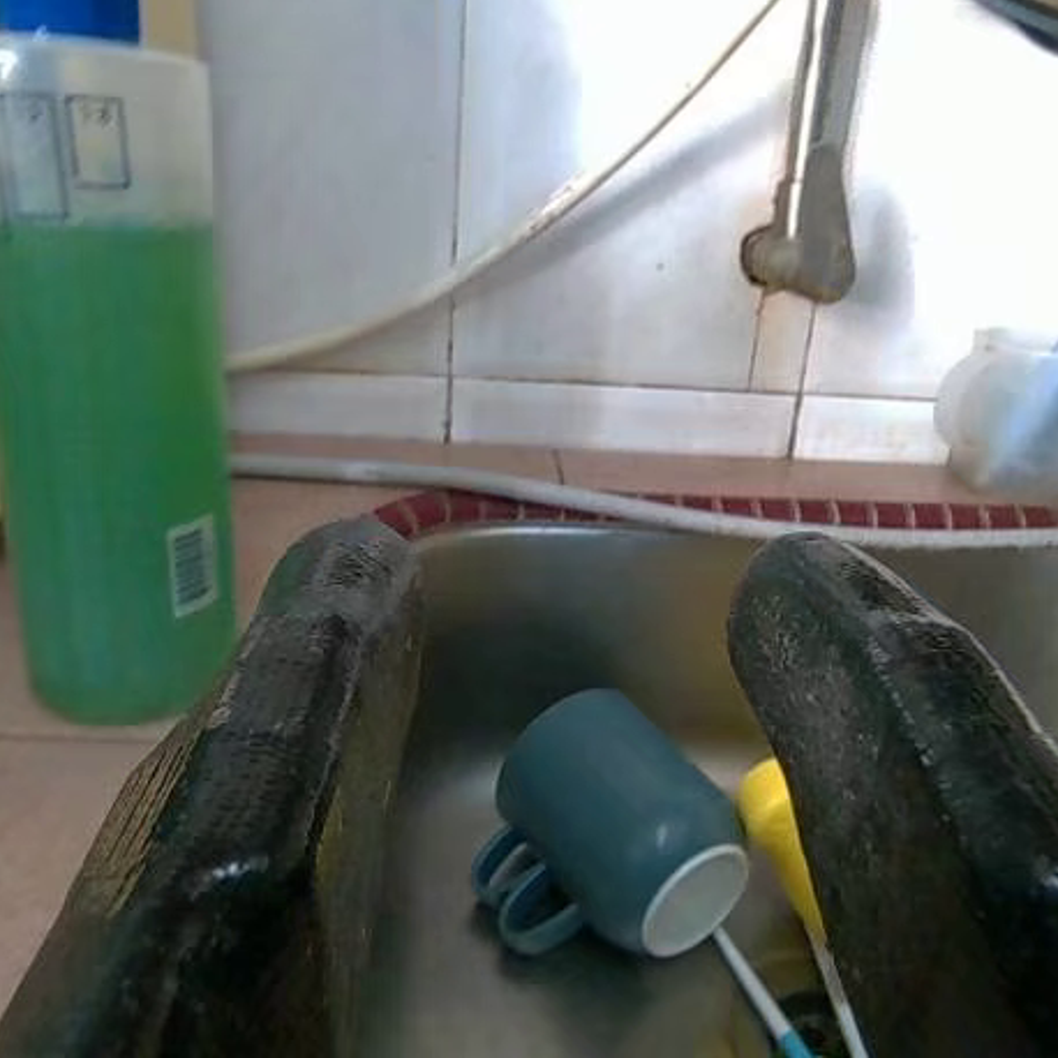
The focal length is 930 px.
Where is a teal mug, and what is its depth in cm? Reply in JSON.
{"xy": [617, 844], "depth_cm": 37.1}
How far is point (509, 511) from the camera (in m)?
0.434
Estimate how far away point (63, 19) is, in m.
0.204
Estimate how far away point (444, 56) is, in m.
0.433
